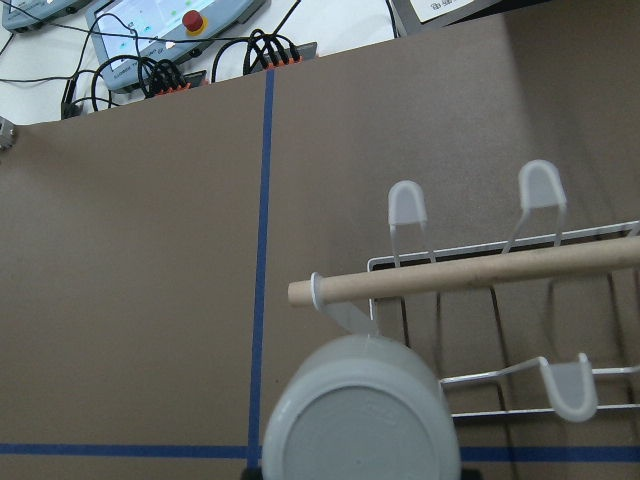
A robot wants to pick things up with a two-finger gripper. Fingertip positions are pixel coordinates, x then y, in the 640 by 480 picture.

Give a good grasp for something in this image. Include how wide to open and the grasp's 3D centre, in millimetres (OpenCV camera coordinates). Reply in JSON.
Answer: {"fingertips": [[515, 393], [608, 386]], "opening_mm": 41, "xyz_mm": [115, 72, 220]}

